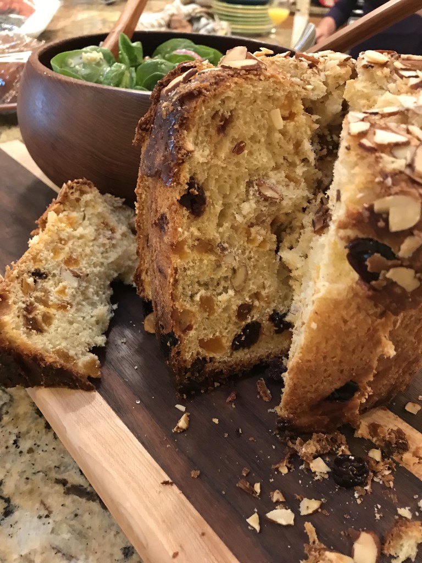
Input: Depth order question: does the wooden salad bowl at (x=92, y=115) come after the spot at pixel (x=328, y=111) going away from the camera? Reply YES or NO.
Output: YES
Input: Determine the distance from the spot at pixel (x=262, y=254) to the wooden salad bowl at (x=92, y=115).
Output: around 210 mm
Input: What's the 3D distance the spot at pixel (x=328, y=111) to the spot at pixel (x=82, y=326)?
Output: around 266 mm
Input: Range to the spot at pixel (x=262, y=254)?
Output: around 541 mm
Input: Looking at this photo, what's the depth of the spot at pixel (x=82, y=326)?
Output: around 569 mm
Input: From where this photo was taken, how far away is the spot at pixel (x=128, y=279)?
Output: around 639 mm
